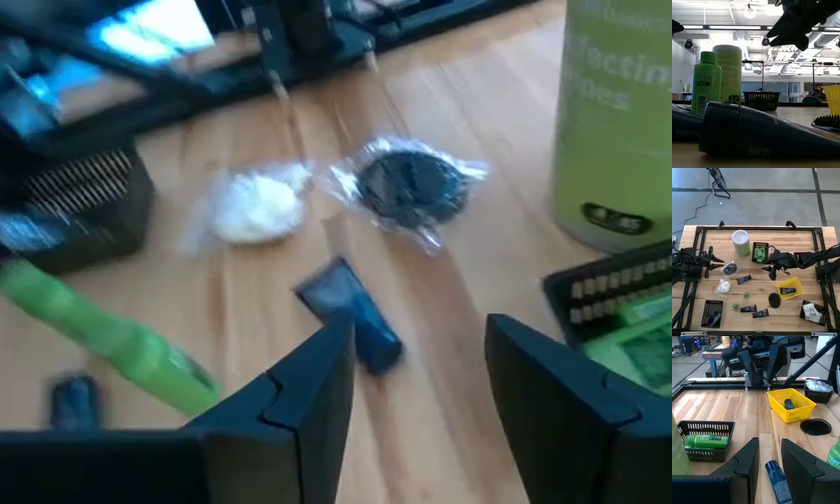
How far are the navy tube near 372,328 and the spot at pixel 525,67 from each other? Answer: approximately 31.8 centimeters
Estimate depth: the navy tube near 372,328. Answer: approximately 28.2 centimeters
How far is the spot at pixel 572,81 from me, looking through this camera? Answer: approximately 22.8 centimeters
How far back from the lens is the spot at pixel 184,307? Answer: approximately 37.1 centimeters
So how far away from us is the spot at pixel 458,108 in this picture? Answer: approximately 42.0 centimeters
